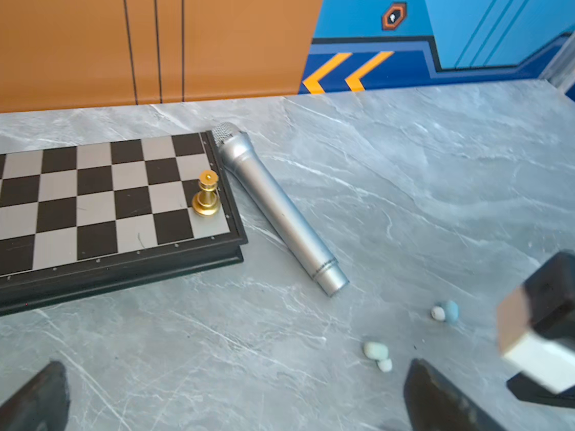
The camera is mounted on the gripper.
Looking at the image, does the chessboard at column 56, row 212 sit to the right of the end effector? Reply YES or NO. NO
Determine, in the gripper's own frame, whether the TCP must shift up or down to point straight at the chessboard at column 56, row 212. It's down in the gripper's frame.
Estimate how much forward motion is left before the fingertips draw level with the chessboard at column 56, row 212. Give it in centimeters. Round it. Still 23 cm.
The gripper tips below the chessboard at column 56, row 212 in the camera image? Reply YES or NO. YES.
